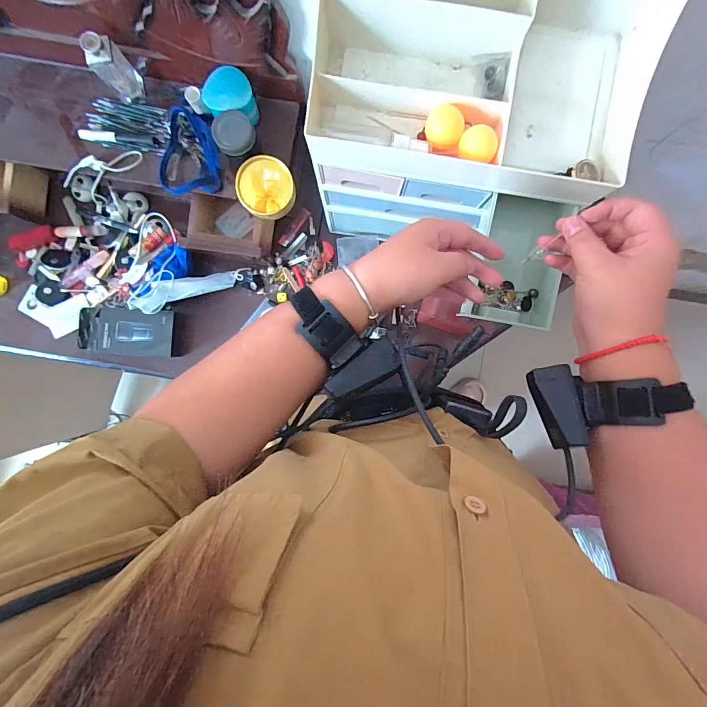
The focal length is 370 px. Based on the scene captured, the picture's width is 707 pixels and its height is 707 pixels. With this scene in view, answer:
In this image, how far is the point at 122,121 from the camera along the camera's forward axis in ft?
1.853

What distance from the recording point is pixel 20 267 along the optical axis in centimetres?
66.6

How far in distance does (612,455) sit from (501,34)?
410mm

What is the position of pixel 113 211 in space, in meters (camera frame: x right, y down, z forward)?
(-0.424, -0.249, 0.651)

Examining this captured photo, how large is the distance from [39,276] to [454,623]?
835mm

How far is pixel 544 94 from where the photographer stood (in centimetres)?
39.9

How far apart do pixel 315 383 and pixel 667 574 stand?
11.51 inches

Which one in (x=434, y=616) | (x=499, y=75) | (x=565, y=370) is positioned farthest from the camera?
(x=499, y=75)

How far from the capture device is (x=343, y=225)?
63.5cm

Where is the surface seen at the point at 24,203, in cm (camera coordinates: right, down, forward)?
(-55.3, -25.2, 62.0)

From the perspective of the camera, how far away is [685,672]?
14.1 centimetres

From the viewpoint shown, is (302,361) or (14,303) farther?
(14,303)

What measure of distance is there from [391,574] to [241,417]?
0.183 meters

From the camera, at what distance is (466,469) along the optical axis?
8.49 inches

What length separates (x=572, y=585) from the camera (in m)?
0.164

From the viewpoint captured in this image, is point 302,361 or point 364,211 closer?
point 302,361

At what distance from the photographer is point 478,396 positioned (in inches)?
49.30

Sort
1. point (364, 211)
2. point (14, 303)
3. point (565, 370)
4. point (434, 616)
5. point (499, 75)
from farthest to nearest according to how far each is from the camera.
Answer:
point (14, 303), point (364, 211), point (499, 75), point (565, 370), point (434, 616)

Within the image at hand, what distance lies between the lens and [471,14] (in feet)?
1.191

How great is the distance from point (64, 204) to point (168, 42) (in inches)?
13.85

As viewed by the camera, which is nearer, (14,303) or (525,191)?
(525,191)

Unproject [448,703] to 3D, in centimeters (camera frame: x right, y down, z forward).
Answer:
(3.0, 11.2, 11.8)

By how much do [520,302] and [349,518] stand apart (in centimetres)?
39.2
